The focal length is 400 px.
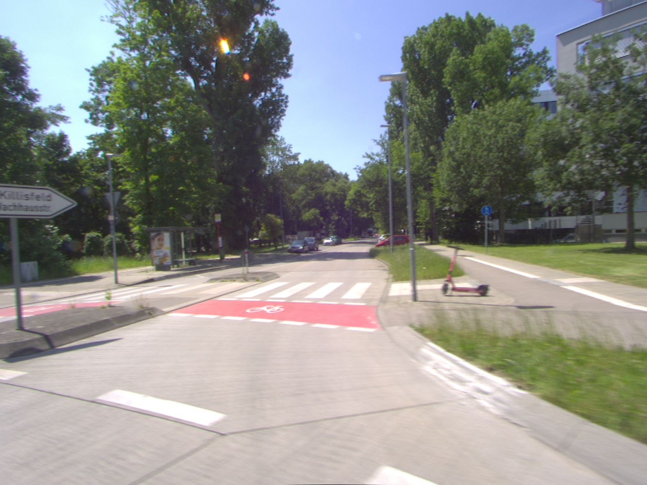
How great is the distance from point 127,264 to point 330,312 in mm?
21105

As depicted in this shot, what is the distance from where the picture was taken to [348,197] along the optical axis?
71.2 metres

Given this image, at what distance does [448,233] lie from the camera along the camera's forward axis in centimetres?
4696

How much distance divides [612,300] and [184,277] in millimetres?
17126

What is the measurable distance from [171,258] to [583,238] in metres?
33.8

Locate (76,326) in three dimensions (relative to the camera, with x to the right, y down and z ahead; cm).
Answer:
(-411, 135, 667)

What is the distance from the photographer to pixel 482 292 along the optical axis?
30.7ft

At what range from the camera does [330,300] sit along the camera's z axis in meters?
10.3

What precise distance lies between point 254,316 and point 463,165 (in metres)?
31.1

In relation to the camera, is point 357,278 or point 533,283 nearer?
point 533,283

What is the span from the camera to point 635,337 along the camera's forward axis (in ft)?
17.9

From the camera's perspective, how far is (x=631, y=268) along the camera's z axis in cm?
1296

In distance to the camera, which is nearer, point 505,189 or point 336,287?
point 336,287

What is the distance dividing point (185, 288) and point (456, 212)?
36658mm

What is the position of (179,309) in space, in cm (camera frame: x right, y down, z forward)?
(-329, 148, 914)

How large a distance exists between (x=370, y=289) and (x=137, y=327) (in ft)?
23.0

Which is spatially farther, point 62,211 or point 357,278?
point 357,278

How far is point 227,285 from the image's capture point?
1347cm

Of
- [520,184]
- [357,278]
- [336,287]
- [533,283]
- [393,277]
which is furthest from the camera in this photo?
[520,184]

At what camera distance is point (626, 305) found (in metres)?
7.52

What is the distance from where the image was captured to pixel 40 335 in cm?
614

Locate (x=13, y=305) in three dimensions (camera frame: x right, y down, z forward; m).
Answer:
(-9.04, 1.76, 11.74)

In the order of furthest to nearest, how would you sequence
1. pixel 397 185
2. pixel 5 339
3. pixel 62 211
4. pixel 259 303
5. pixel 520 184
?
pixel 397 185
pixel 520 184
pixel 259 303
pixel 62 211
pixel 5 339
